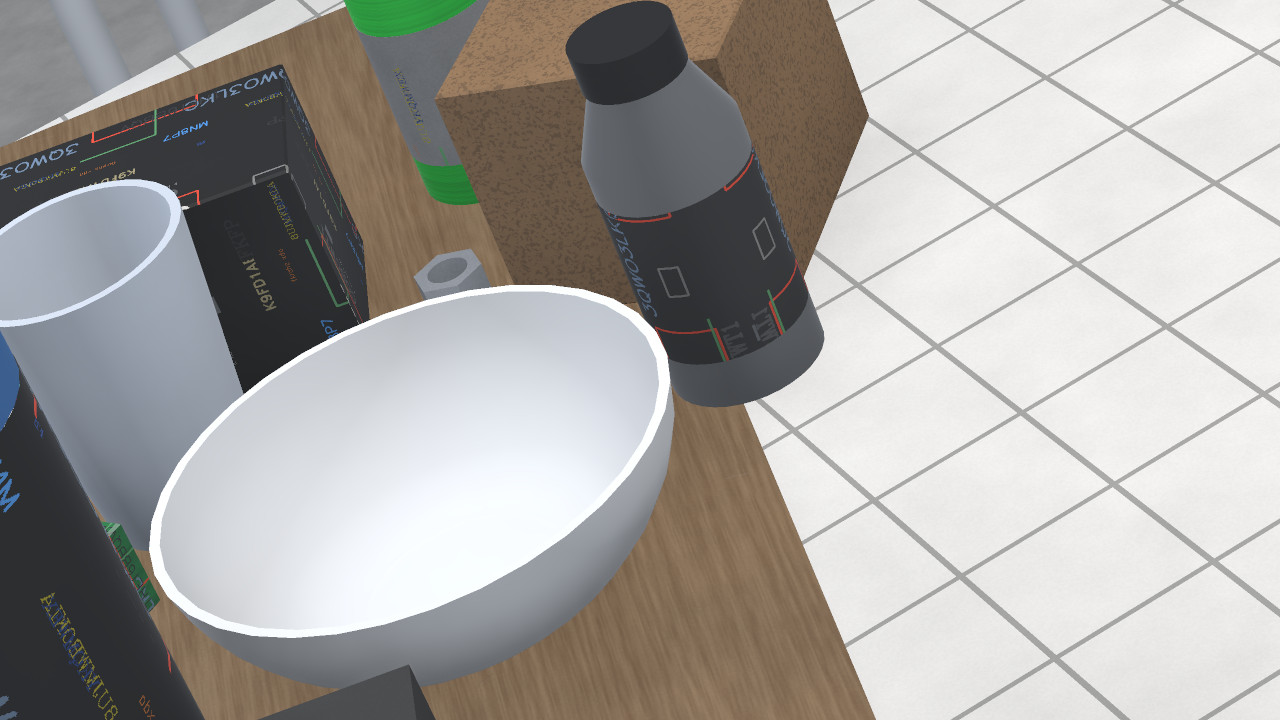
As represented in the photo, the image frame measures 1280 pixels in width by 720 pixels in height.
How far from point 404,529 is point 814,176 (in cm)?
16.3

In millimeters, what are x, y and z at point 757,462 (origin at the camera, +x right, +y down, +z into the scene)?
(31, 27, 1017)

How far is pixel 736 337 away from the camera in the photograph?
1030mm

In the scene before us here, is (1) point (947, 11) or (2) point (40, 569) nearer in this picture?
(2) point (40, 569)

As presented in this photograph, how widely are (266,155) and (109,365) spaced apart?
98 millimetres

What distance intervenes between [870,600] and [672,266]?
119 mm

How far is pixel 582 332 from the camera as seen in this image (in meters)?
1.026

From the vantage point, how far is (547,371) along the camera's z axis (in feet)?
3.403

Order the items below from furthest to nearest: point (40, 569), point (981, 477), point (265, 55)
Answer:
point (265, 55), point (981, 477), point (40, 569)

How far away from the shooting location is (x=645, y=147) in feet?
3.285

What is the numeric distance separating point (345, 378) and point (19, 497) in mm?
206

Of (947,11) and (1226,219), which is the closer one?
(1226,219)

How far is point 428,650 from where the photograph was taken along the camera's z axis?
3.074 feet

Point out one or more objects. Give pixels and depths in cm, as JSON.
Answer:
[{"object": "bowl", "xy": [422, 487], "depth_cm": 104.5}, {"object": "cup", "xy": [119, 343], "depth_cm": 103.4}]

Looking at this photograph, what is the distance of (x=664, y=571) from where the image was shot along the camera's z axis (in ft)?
3.252

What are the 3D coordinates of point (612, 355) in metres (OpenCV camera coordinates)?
(-0.007, -0.001, 1.018)

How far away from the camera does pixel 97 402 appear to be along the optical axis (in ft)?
3.426

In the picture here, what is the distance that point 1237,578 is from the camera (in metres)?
0.911
